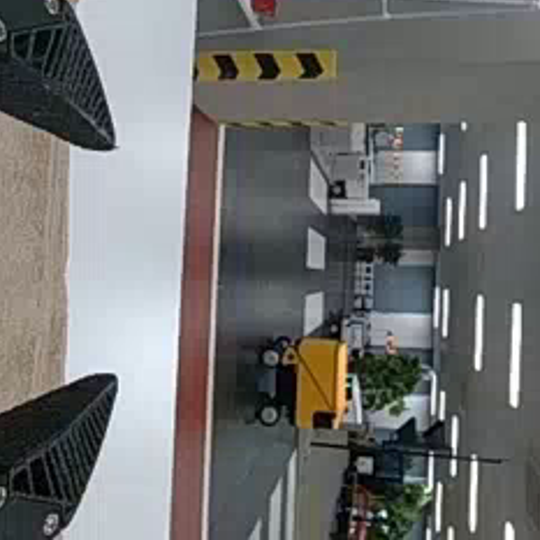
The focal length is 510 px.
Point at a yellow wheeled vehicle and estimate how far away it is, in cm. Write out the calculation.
Pixel: (309, 362)
Opposite edges: (302, 339), (302, 427)
Apparent size = 427 - 339 = 88 px
Physical size ~ 73.6 cm
Distance = focal length * physical size / apparent size = 510 * 73.6 / 88 = 426.5 cm
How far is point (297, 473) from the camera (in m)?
6.22
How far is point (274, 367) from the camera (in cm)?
485.9
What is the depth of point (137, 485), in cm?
50.0
